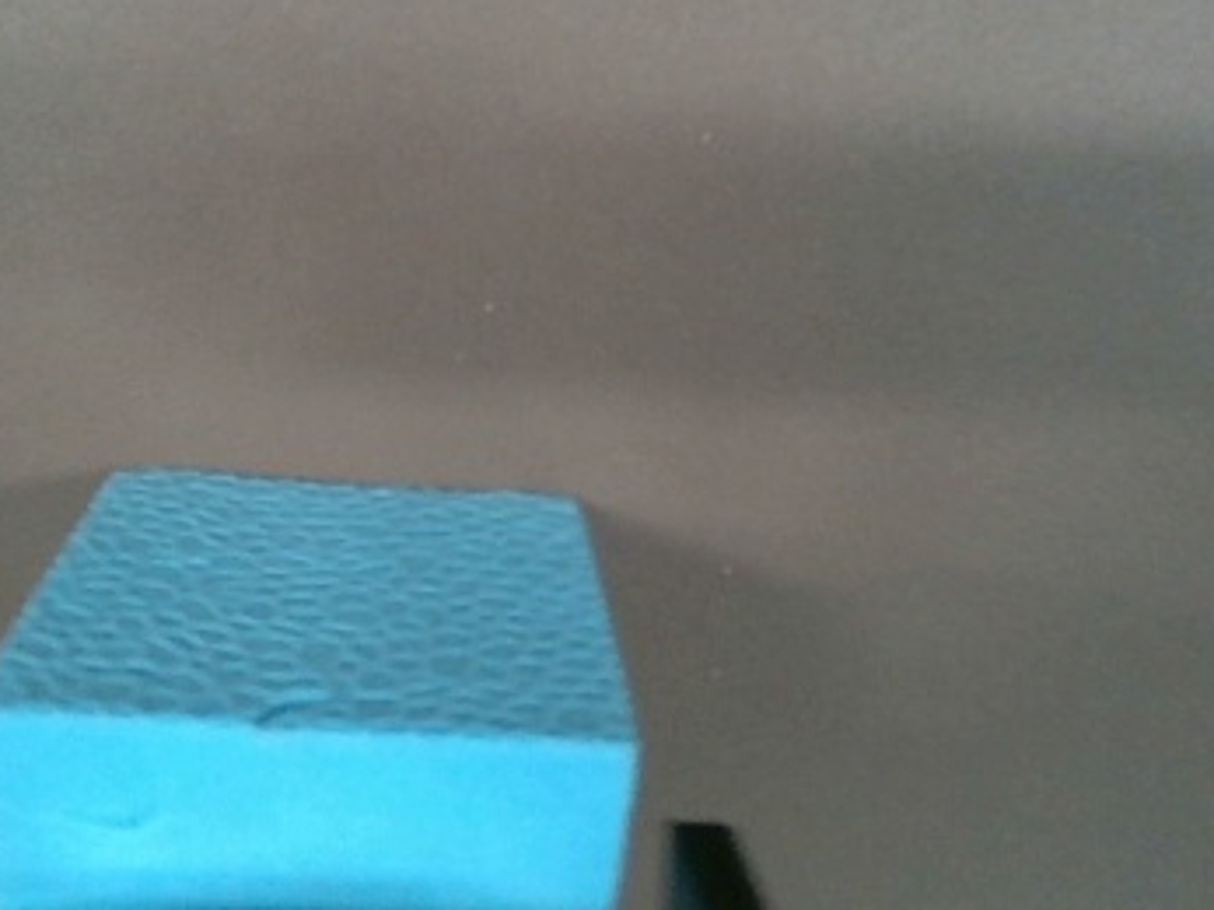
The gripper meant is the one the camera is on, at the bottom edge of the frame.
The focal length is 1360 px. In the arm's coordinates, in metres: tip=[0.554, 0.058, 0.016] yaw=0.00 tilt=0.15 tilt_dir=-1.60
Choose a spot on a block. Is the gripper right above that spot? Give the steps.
Block: pixel (295, 869)
Where the gripper would land: (370, 876)
Error right in the picture ≈ -0.004 m
Error up in the picture ≈ 0.027 m
Picture right, in the arm's axes = (cos(yaw), sin(yaw)) = (cos(0.00), sin(0.00)) = (1.000, 0.000)
Picture up, in the arm's axes = (-sin(yaw), cos(yaw)) = (0.000, 1.000)
Move = error right · picture right + error up · picture up = -0.004 · (1.000, 0.000) + 0.027 · (0.000, 1.000) = (-0.004, 0.027) m
Goal = tip + move = (0.554, 0.058) + (-0.004, 0.027) = (0.550, 0.085) m
Distance to move = √((-0.004)² + 0.027²) = 0.027 m
Lined up (within 0.02 m)? 0.027 ≥ 0.02, so no
